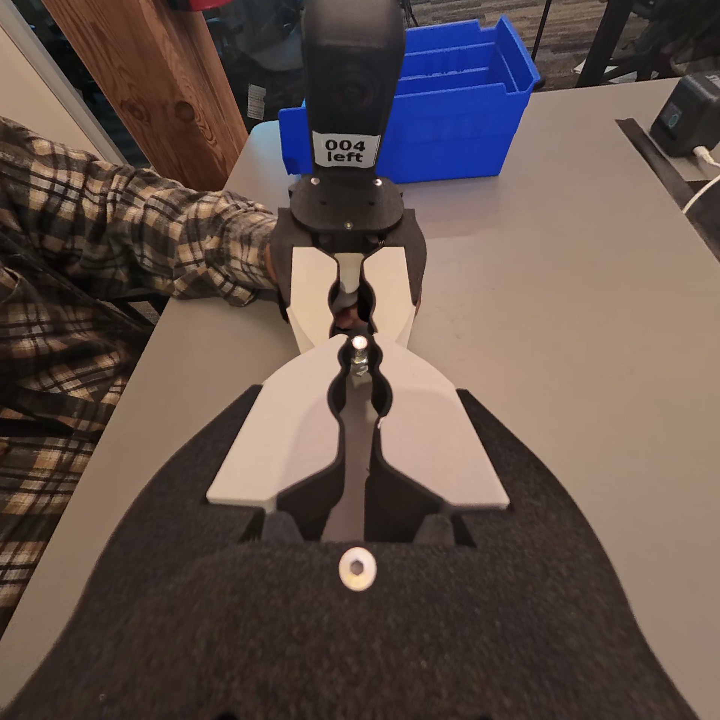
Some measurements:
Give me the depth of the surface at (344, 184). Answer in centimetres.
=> 19.5 centimetres
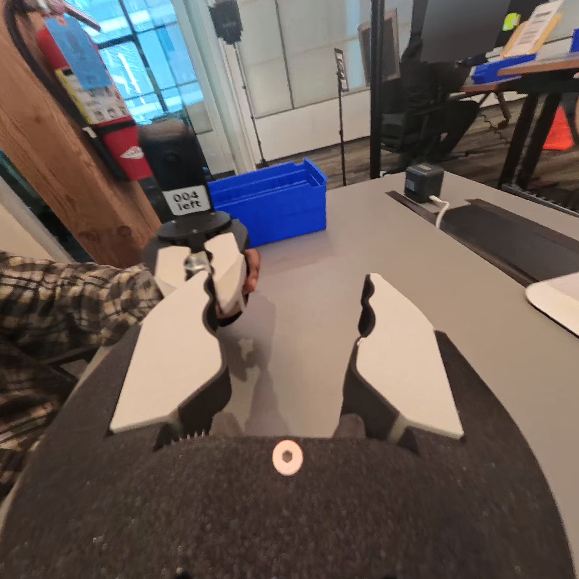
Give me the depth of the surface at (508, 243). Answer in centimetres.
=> 36.1 centimetres
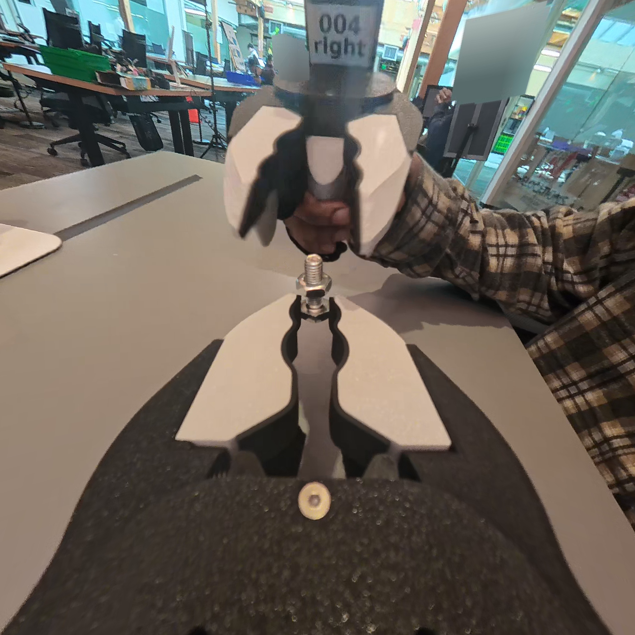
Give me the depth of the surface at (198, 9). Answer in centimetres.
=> 445.1 centimetres
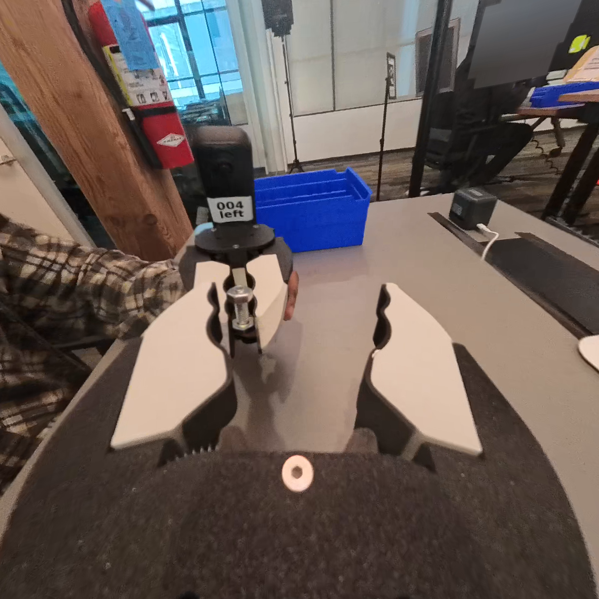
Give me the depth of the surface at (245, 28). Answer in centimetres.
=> 345.9 centimetres
